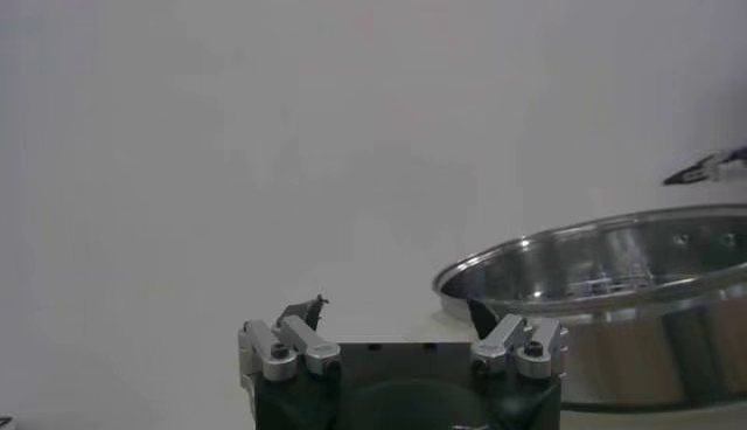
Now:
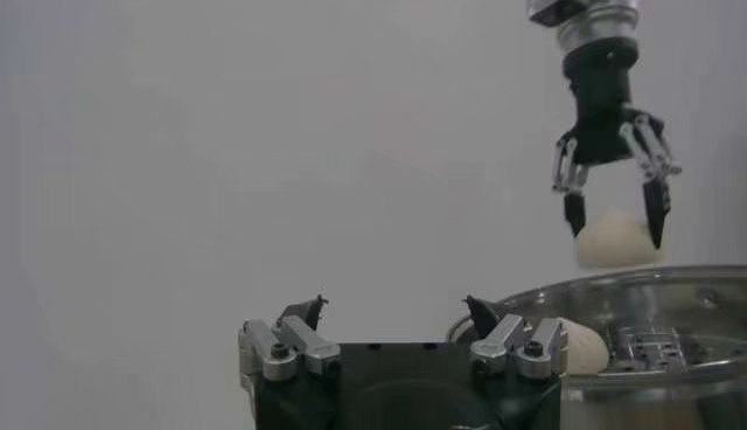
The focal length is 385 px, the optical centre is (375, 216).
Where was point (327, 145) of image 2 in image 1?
[310, 104]
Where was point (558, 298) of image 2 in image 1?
[541, 246]
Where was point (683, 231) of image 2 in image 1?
[662, 185]
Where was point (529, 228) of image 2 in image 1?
[514, 184]
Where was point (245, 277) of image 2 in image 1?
[233, 239]
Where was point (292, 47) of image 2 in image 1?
[270, 1]
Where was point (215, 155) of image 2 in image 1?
[196, 116]
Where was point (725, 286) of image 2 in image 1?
[697, 226]
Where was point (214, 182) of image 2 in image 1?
[196, 144]
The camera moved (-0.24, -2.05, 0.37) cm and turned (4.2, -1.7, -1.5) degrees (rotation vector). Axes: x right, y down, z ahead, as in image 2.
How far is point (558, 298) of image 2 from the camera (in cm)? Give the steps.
Same point in image 1: (541, 246)
Lens distortion: small
Without the rotation = (541, 246) rotated by (-4.2, 1.7, 1.5) degrees = (555, 280)
Disparity in y = 280 − 298 = -18 px
Pixels from centre = 280 − 216 = 64 px
Depth = (focal length × move down − pixels from centre × move ahead) ÷ disparity = (385 × (-2.05) − 64 × 0.37) ÷ (-18) = (-789.25 − 23.68) ÷ (-18) = -812.93 ÷ (-18) = 45.2 cm
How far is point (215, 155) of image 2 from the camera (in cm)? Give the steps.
Same point in image 1: (196, 116)
Lens distortion: small
Without the rotation = (196, 116) rotated by (-4.2, 1.7, 1.5) degrees = (215, 142)
Disparity in y = 142 − 155 = -13 px
Pixels from centre = 142 − 216 = -74 px
Depth = (focal length × move down − pixels from centre × move ahead) ÷ disparity = (385 × (-2.05) − (-74) × 0.37) ÷ (-13) = (-789.25 − (-27.38)) ÷ (-13) = -761.87 ÷ (-13) = 58.6 cm
